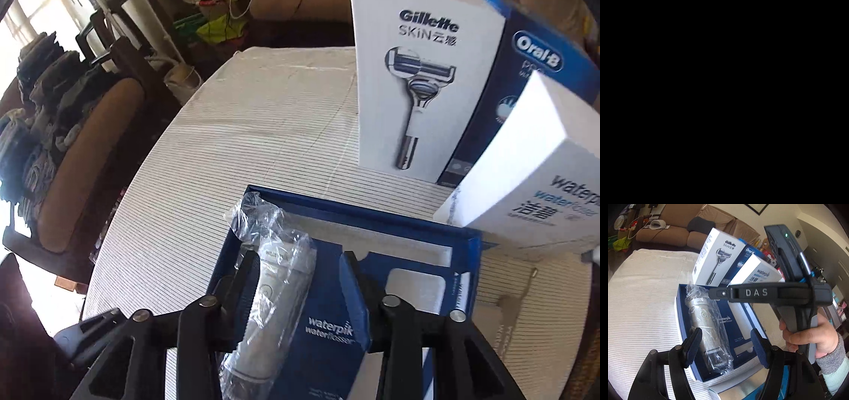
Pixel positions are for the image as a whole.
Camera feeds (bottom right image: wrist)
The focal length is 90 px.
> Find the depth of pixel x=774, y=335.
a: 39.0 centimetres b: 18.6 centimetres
a
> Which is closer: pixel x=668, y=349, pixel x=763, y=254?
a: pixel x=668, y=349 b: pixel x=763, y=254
a
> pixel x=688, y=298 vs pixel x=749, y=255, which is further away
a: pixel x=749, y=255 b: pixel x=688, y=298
a
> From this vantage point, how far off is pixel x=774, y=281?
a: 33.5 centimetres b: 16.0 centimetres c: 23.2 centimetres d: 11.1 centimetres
a
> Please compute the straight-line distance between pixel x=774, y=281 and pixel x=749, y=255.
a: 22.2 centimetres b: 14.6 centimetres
b
